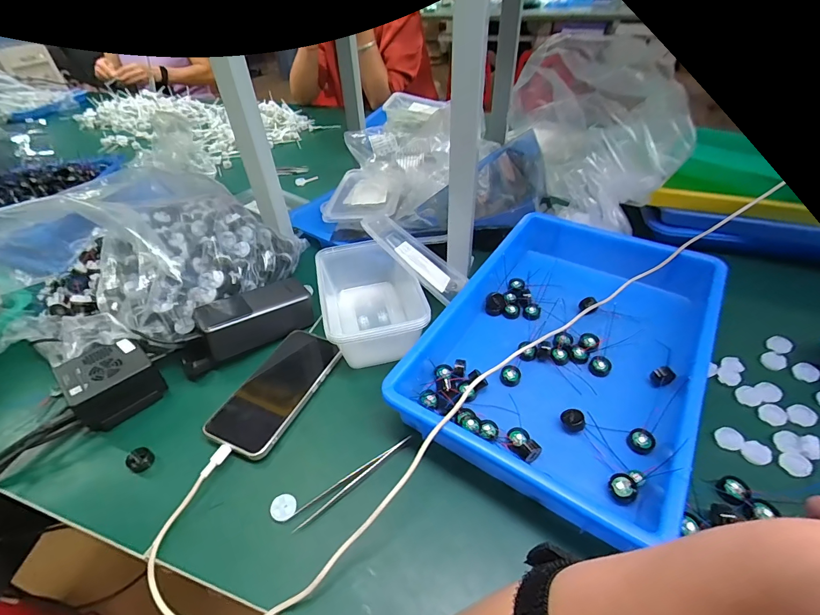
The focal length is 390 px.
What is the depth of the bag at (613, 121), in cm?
55.1
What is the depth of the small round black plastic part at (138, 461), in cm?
37.9
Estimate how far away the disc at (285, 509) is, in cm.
33.6
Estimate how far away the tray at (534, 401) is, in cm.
42.9
